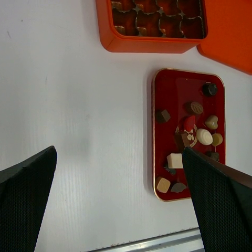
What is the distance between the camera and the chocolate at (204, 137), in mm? 406 mm
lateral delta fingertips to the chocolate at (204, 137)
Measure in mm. 164 mm to the right
